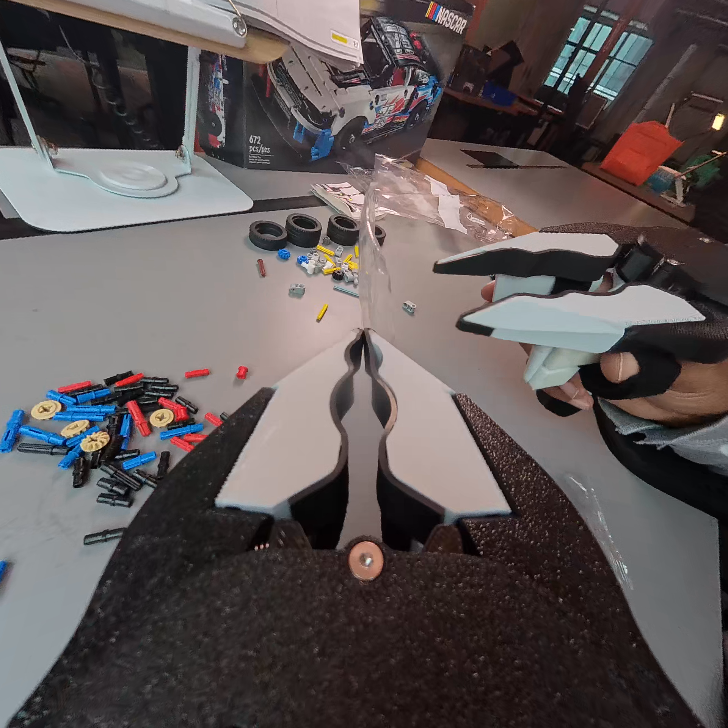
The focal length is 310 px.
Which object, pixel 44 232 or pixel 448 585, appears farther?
pixel 44 232

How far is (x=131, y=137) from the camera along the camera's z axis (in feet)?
4.42

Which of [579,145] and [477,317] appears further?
[579,145]

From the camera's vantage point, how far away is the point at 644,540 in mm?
244

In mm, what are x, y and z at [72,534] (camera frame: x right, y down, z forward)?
(-145, 85, 152)

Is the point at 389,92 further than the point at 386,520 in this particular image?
Yes

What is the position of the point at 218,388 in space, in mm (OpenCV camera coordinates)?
(-108, 18, 226)

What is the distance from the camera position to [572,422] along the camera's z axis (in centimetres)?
31.0

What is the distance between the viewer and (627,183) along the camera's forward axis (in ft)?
6.60

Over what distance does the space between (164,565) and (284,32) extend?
45.1cm

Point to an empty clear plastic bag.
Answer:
(372, 260)

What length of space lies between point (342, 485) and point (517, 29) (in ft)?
18.96

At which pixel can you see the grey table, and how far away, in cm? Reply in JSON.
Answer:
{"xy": [157, 315], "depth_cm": 25.2}

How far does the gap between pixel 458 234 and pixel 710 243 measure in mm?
418

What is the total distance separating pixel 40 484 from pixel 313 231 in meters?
0.32

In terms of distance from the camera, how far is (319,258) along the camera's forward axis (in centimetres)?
36.1

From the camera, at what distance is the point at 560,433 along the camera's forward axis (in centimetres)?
29.6

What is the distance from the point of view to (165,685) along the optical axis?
0.04 meters

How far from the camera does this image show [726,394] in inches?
6.97
